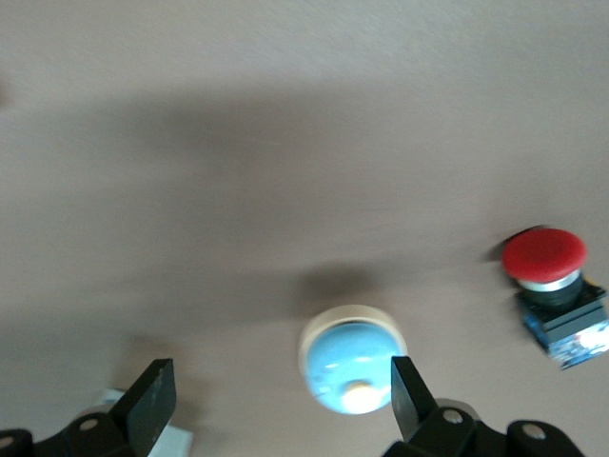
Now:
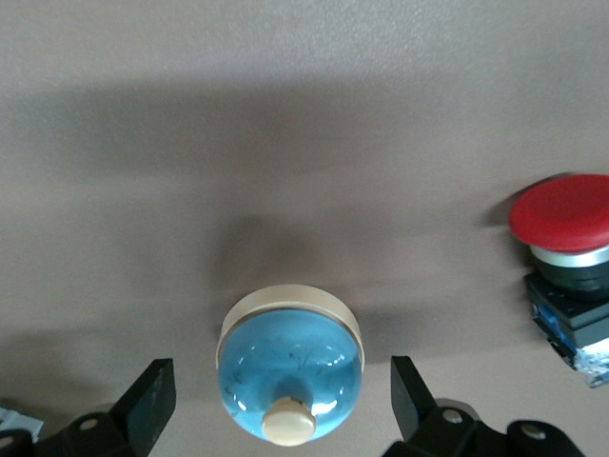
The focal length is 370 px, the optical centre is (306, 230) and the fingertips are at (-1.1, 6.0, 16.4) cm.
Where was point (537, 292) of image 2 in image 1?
[523, 305]
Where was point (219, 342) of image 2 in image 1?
[305, 345]
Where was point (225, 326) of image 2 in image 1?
[309, 334]
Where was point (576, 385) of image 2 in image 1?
[555, 370]
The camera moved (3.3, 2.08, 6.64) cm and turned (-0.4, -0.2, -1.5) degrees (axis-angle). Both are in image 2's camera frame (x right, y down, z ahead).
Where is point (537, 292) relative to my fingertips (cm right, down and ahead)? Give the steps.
Match in image 1: (523, 305)
Lens distortion: small, but there's too little parallax to triangulate reliably
Depth ≈ 14.5 cm
Right of the camera ≈ 9.2 cm
Down from the camera ≈ 2.5 cm
Offset = (right, down, depth) − fingertips = (9.2, 2.5, 14.5) − (-1.1, 6.0, 16.4) = (10.3, -3.5, -1.9) cm
Between the fingers? no
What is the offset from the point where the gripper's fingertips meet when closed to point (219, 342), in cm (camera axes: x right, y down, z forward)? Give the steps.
Match in image 1: (305, 345)
Lens distortion: small
With the camera's turn undone = (305, 345) rotated by (0.4, 0.2, 1.5) degrees = (303, 342)
Disparity in x = 303 − 219 = 84 px
Pixels from centre = 303 − 306 = -3 px
Depth = (focal length × move right − pixels from centre × move ahead) ÷ disparity = (370 × 3.3 − (-3) × 6.64) ÷ 84 = (1221 − (-19.92)) ÷ 84 = 1240.92 ÷ 84 = 14.8 cm
Right of the camera = (x − centre x) × depth ÷ focal length = (219 − 306) × 14.8 ÷ 370 = -3.5 cm
Down from the camera = (y − centre y) × depth ÷ focal length = (342 − 230) × 14.8 ÷ 370 = 4.5 cm
Offset = (right, down, depth) − fingertips = (-3.5, 4.5, 14.8) − (-1.1, 6.0, 16.4) = (-2.4, -1.5, -1.6) cm
Between the fingers? maybe
